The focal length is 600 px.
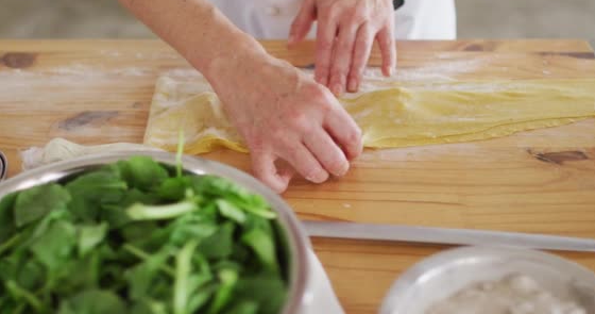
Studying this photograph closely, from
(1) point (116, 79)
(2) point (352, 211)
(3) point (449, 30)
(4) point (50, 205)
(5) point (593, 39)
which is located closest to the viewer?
(4) point (50, 205)

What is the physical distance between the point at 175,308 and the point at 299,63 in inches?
26.7

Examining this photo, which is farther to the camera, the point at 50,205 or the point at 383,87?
the point at 383,87

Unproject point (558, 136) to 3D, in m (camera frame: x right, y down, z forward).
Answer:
(0.35, -0.03, 0.83)

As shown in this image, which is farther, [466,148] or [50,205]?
[466,148]

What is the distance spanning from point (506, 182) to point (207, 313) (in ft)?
1.50

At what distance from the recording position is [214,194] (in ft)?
1.67

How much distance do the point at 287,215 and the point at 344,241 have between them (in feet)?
0.56

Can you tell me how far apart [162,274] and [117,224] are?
0.25 ft

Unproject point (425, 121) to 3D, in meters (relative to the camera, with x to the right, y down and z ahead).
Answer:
(0.18, -0.05, 0.86)

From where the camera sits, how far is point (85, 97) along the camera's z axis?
957 millimetres

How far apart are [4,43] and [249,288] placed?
89 cm

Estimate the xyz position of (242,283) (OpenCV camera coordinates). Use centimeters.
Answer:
(-4, 9, 45)

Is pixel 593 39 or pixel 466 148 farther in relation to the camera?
pixel 593 39

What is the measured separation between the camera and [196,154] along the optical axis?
32.5 inches

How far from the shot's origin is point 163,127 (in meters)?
0.86

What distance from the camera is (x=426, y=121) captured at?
2.81 feet

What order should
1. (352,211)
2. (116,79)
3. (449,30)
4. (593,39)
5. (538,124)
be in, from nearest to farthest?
1. (352,211)
2. (538,124)
3. (116,79)
4. (449,30)
5. (593,39)

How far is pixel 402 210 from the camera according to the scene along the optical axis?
710mm

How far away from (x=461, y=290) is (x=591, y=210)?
0.27m

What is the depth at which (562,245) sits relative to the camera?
2.10 ft

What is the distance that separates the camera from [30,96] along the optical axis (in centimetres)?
96

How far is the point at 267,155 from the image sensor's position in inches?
29.8
